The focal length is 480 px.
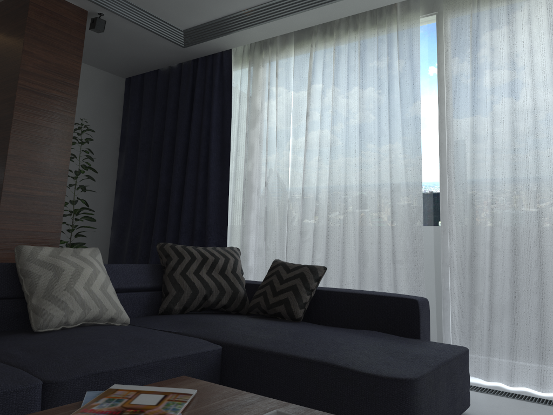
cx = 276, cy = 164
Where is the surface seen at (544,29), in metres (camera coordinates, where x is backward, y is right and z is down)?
(-2.99, 1.68, -0.85)

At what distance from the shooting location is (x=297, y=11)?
3694 millimetres

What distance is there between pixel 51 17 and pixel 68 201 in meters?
1.87

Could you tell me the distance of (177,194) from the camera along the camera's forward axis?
14.9ft

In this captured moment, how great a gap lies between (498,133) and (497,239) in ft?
2.17

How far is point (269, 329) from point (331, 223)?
4.51ft

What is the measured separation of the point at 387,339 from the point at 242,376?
28.9 inches

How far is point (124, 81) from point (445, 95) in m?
3.53

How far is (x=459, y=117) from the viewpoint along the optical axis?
3.16 metres

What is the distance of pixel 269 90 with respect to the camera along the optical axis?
164 inches

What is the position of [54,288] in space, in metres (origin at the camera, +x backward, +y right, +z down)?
(-2.20, -1.02, 0.57)

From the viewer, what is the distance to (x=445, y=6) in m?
3.35

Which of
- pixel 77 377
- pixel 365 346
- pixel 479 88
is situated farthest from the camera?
pixel 479 88

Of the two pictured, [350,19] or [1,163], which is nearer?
[1,163]

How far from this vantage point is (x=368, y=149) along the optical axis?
3562mm

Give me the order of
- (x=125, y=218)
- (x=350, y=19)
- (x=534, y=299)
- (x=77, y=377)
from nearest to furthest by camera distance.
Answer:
(x=77, y=377) < (x=534, y=299) < (x=350, y=19) < (x=125, y=218)

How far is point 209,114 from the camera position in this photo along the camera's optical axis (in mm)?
4551

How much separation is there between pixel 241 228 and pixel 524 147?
2322 millimetres

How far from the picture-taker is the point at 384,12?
12.1 ft

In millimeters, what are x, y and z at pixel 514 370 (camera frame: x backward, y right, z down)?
(-2713, 1353, 1171)

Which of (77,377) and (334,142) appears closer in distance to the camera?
(77,377)

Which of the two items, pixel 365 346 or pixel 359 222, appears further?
pixel 359 222

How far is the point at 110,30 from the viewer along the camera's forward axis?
13.7ft
